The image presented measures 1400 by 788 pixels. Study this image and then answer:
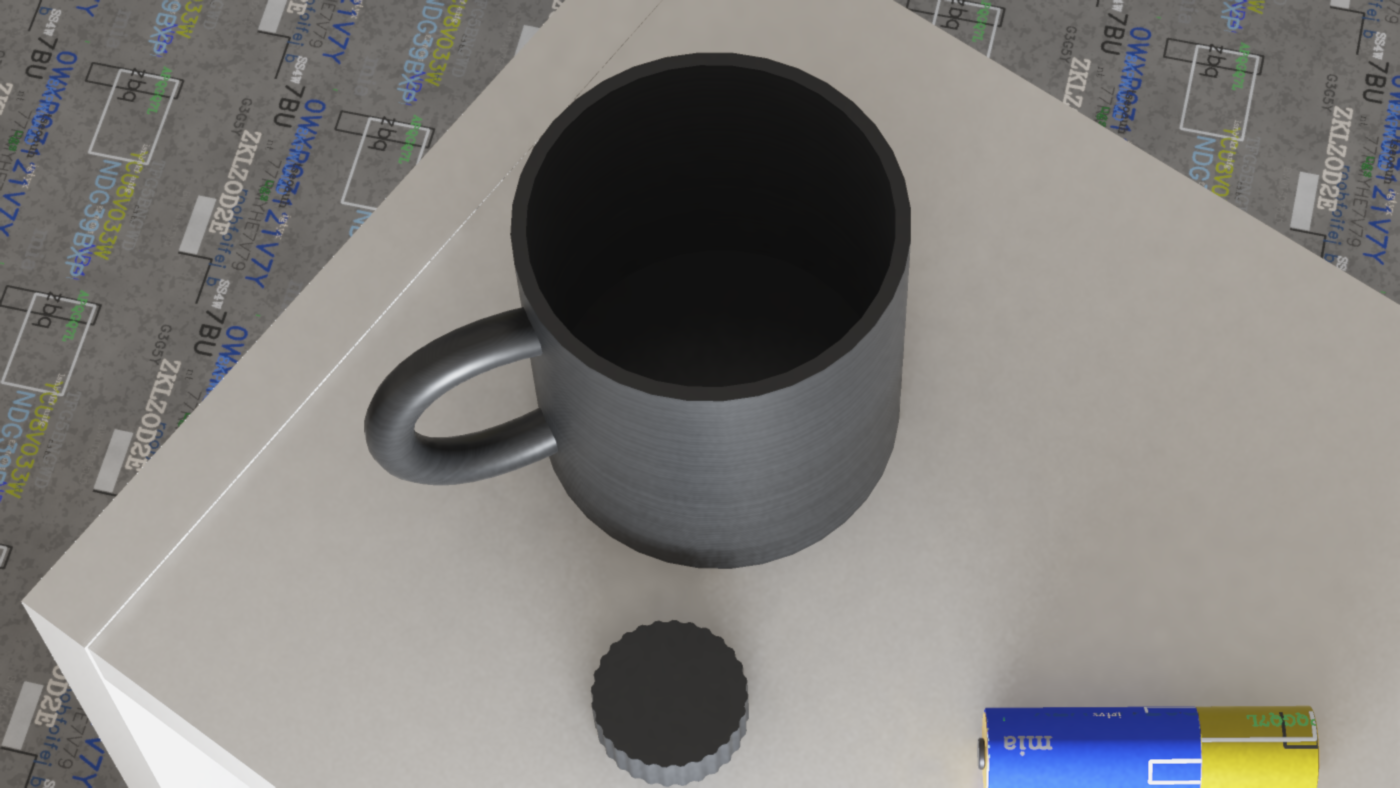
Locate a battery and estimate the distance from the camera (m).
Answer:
(1149,747), 0.612 m

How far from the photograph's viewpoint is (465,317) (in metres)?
0.68

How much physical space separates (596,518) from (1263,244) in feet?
0.52

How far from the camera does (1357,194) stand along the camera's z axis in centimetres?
229.6

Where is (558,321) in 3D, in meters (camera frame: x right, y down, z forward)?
(-0.027, -0.014, 0.589)

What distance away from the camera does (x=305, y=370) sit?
2.210 feet

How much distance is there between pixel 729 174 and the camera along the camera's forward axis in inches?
25.62

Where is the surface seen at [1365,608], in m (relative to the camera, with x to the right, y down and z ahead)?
(0.137, 0.044, 0.643)

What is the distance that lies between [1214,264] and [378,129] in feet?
5.61

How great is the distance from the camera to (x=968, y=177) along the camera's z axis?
2.267 ft

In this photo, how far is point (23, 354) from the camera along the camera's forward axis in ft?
7.44

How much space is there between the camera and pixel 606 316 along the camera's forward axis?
67.4cm

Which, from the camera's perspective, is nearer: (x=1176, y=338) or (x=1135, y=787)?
(x=1135, y=787)

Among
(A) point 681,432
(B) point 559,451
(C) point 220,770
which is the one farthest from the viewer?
(C) point 220,770

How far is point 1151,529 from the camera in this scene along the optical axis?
652mm

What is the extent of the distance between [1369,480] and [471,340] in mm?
196

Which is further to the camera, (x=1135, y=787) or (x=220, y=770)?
(x=220, y=770)

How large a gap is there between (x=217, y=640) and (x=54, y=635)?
0.124ft
